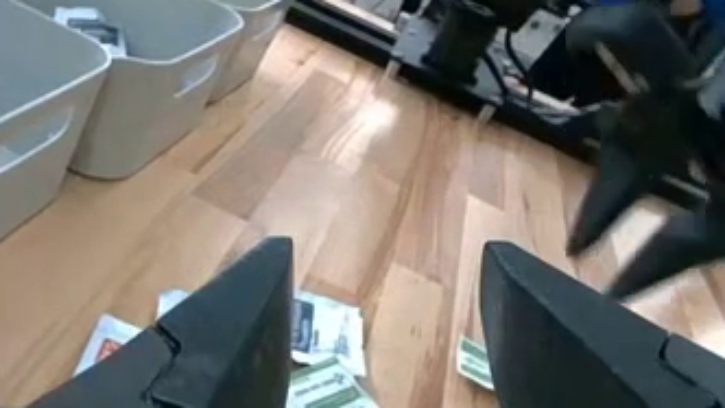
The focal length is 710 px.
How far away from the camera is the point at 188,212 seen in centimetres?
40.5

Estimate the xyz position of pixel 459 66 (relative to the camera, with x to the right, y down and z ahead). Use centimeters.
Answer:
(10.2, -14.7, 75.2)

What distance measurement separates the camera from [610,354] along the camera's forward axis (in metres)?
0.07

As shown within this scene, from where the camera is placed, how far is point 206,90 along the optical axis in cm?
45.4

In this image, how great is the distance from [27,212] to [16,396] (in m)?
0.10

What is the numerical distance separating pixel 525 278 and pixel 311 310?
0.29m

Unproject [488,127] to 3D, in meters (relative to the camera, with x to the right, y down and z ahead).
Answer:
(0.129, -0.080, 0.740)

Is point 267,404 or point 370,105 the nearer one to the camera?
point 267,404

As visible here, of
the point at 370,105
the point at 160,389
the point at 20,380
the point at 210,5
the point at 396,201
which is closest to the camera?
the point at 160,389

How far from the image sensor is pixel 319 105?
60.7 centimetres

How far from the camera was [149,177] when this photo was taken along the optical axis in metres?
0.42

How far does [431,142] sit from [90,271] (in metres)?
0.37

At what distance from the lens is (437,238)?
0.50 metres

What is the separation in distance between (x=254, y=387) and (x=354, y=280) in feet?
1.12

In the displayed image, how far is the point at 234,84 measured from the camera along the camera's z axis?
0.54 meters

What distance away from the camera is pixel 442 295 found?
1.452ft

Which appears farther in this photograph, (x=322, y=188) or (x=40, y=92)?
(x=322, y=188)

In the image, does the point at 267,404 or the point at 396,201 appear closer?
the point at 267,404

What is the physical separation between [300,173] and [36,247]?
0.668 feet

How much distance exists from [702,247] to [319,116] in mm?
318

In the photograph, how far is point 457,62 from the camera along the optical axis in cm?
74.9

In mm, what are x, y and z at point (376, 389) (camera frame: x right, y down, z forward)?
(6, 89, 349)

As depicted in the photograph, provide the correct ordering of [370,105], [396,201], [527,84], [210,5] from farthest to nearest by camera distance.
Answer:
[527,84] → [370,105] → [396,201] → [210,5]
